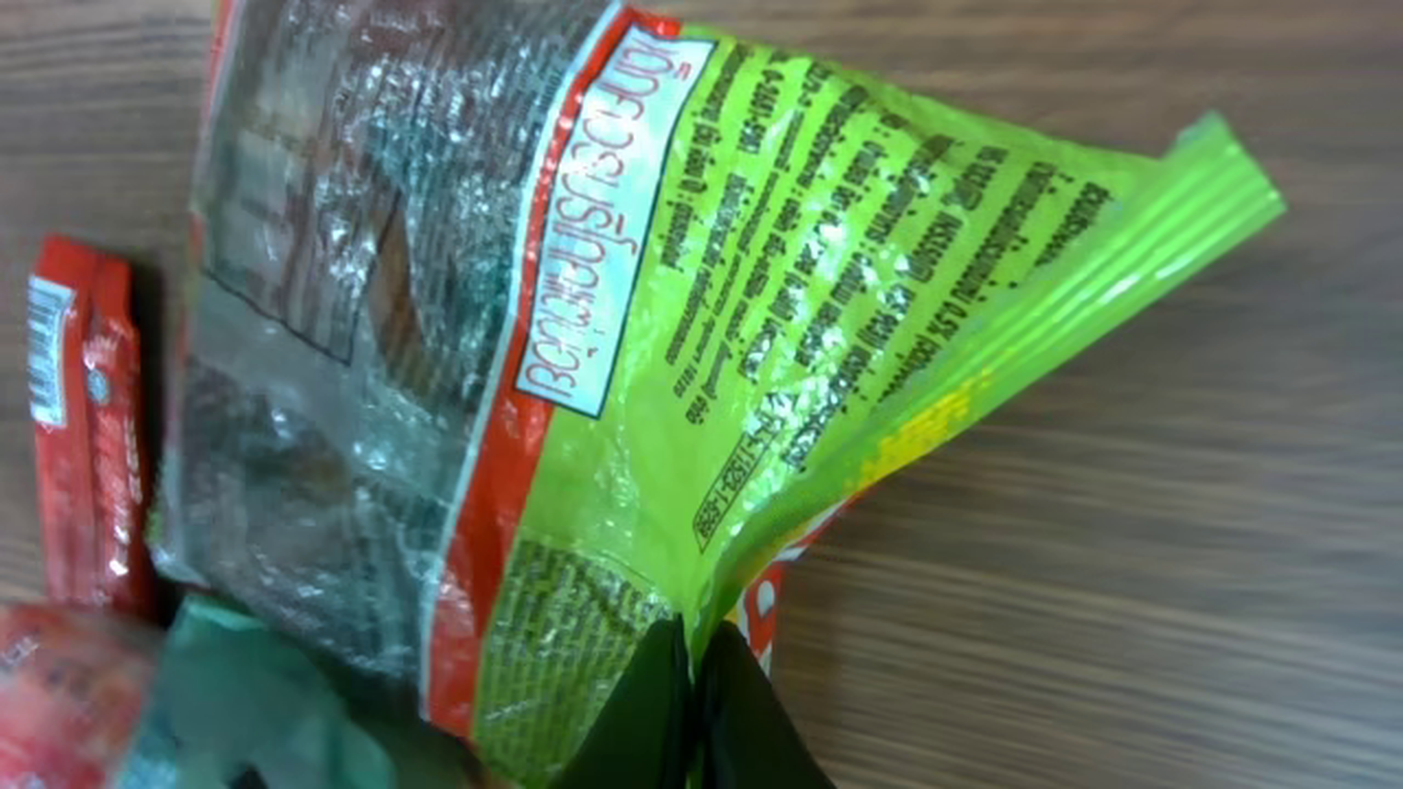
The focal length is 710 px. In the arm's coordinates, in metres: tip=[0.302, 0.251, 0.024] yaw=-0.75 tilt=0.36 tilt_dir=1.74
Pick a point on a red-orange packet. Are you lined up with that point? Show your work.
Red-orange packet: at (84, 351)
Going straight down, the gripper lands at: (751, 547)
Offset right in the picture ~ -0.155 m
Offset up in the picture ~ 0.029 m
Picture right, in the arm's axes = (cos(yaw), sin(yaw)) = (cos(-0.75), sin(-0.75)) = (0.732, -0.682)
Picture up, in the arm's axes = (-sin(yaw), cos(yaw)) = (0.682, 0.732)
Move = offset right * picture right + offset up * picture up = -0.155 * (0.732, -0.682) + 0.029 * (0.682, 0.732) = (-0.094, 0.127) m
New position = tip + move = (0.302, 0.251) + (-0.094, 0.127) = (0.208, 0.378) m
Distance to move = sqrt((-0.094)**2 + 0.127**2) = 0.158 m
Lined up (within 0.02 m)? 0.158 >= 0.02, so no
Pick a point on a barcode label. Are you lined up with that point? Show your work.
Barcode label: at (51, 296)
Going straight down, the gripper lands at: (751, 547)
Offset right in the picture ~ -0.163 m
Offset up in the picture ~ 0.040 m
Picture right, in the arm's axes = (cos(yaw), sin(yaw)) = (cos(-0.75), sin(-0.75)) = (0.732, -0.682)
Picture up, in the arm's axes = (-sin(yaw), cos(yaw)) = (0.682, 0.732)
Move = offset right * picture right + offset up * picture up = -0.163 * (0.732, -0.682) + 0.040 * (0.682, 0.732) = (-0.092, 0.140) m
New position = tip + move = (0.302, 0.251) + (-0.092, 0.140) = (0.210, 0.391) m
Distance to move = sqrt((-0.092)**2 + 0.140**2) = 0.168 m
Lined up (within 0.02 m)? 0.168 >= 0.02, so no
